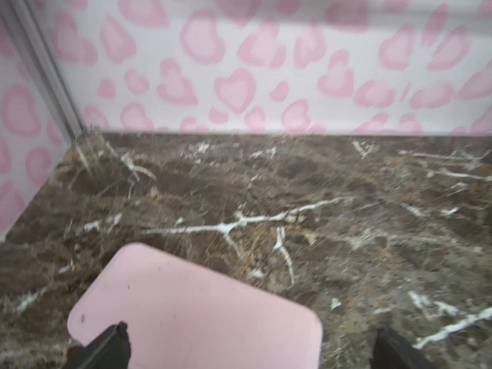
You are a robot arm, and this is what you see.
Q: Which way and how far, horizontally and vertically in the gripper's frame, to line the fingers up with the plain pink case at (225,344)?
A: left: 1.8 centimetres, down: 9.9 centimetres
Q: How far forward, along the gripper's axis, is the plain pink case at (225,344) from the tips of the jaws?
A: around 6.6 centimetres
